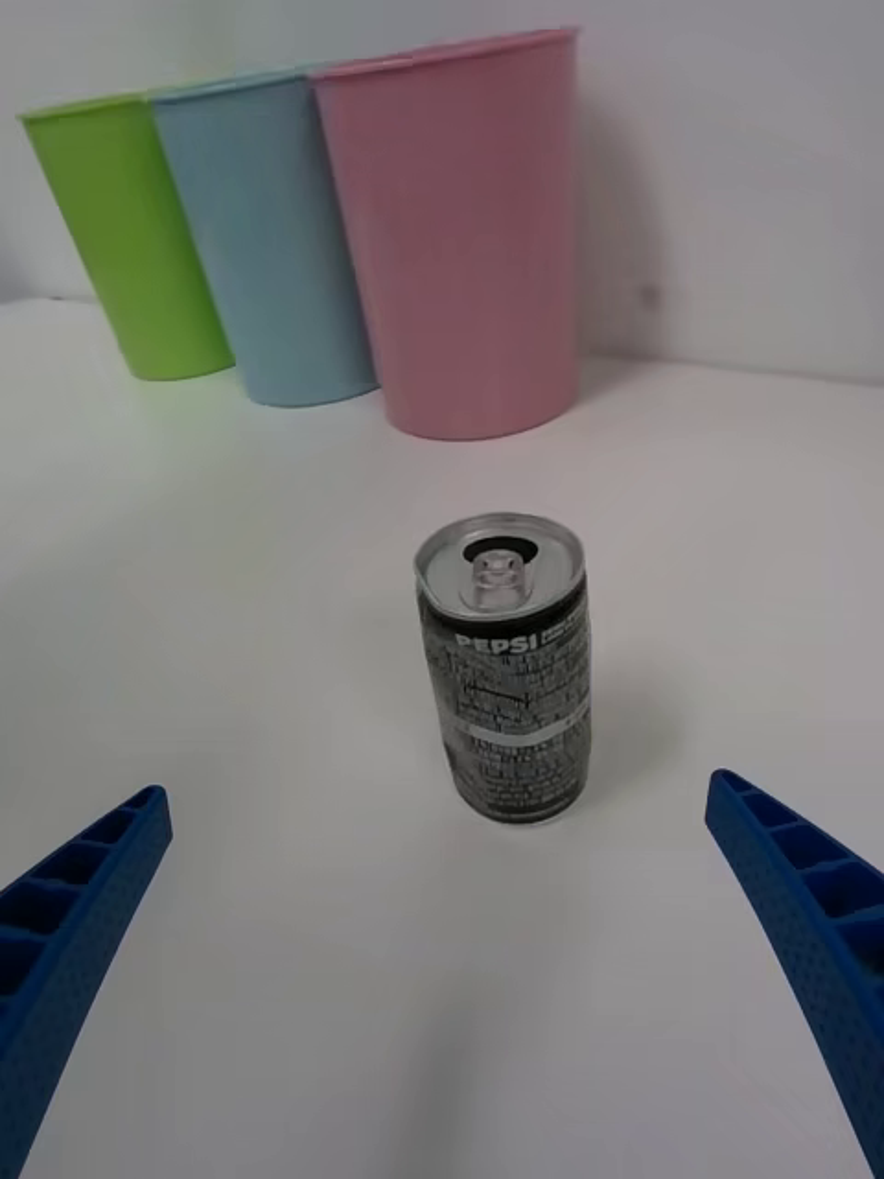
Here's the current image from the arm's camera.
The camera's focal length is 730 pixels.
The small dark grey-green aluminum can seen at (x=507, y=689): how wide? Answer in cm.
Around 5.2cm.
What size is the small dark grey-green aluminum can seen at (x=507, y=689) along its longest edge? Answer in cm.
Around 11.2cm.
How far away from the viewer does the pink bin seen at (x=461, y=231) sit? Answer in cm.
Around 42.0cm.
